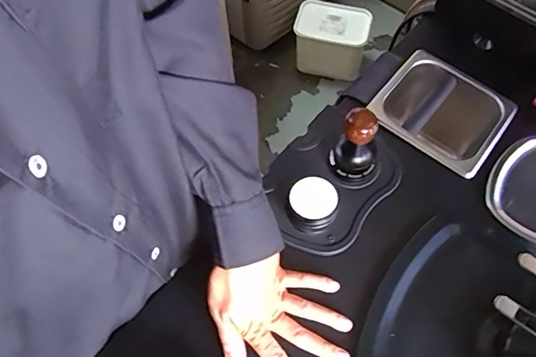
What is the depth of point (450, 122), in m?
0.627
